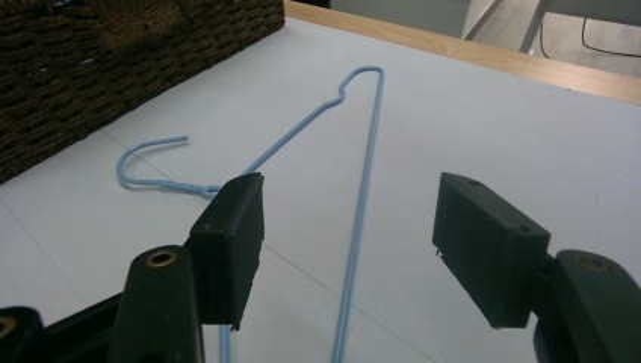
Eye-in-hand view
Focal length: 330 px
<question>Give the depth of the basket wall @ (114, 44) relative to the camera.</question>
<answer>11.2 in</answer>
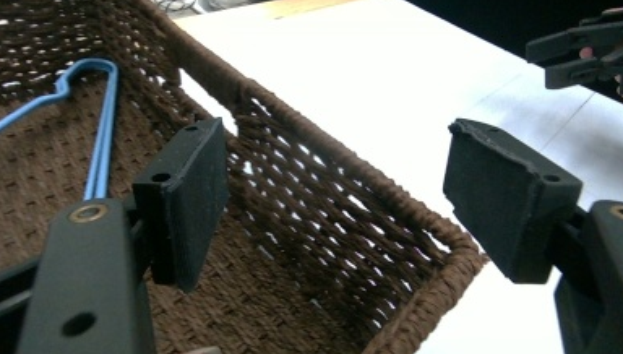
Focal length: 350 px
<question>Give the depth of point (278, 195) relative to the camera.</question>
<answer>8.4 in</answer>
